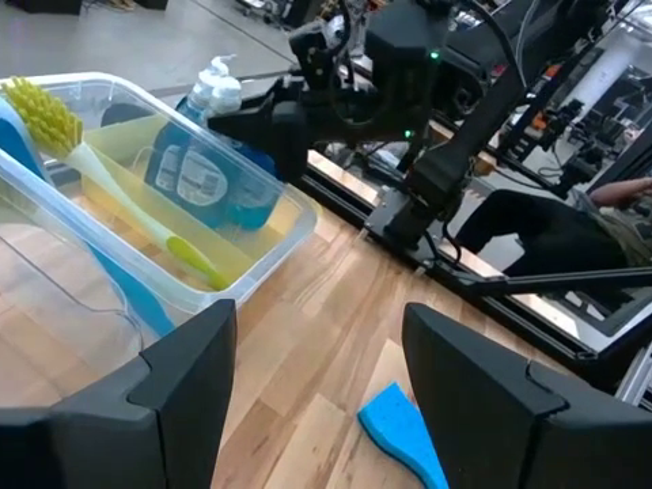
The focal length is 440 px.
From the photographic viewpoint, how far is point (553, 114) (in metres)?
2.19

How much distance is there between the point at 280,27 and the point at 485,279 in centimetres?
574.3

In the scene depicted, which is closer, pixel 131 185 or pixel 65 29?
pixel 131 185

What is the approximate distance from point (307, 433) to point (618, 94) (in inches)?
202.71

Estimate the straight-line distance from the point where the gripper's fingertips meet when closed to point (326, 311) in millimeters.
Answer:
432

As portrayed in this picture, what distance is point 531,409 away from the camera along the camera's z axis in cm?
6.3

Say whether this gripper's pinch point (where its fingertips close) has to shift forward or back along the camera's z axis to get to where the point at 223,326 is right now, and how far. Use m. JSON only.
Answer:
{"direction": "back", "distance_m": 0.023}

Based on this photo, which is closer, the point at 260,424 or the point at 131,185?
the point at 260,424

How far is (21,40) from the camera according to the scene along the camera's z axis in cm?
248.2

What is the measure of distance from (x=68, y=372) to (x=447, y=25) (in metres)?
0.41

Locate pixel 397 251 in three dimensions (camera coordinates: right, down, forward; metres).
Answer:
(0.112, 0.012, 0.715)

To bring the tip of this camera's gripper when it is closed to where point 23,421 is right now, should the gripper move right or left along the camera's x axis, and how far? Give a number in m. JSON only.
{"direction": "left", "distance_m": 0.024}

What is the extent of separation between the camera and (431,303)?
66.8 cm

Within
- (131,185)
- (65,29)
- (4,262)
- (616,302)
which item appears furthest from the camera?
(65,29)

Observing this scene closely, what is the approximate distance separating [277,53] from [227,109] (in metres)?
4.82

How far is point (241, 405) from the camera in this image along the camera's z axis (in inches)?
15.04

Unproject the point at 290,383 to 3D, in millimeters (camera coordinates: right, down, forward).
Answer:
(-36, 136, 427)

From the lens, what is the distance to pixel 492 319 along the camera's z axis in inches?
28.29

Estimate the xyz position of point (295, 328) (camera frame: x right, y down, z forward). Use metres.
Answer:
(-0.035, 0.093, 0.489)

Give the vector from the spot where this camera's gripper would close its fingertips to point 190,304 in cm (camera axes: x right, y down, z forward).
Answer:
(-7.8, 1.5, 13.6)

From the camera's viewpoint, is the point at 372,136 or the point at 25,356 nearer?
the point at 25,356

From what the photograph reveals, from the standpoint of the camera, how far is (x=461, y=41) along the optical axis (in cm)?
45.5

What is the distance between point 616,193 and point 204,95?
2.46 meters

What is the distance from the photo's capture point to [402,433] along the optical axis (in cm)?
42.4

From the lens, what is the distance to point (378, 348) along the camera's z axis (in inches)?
20.94

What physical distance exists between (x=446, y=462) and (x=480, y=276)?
28.08 inches

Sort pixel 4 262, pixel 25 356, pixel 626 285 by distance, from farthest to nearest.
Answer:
pixel 626 285 > pixel 4 262 > pixel 25 356
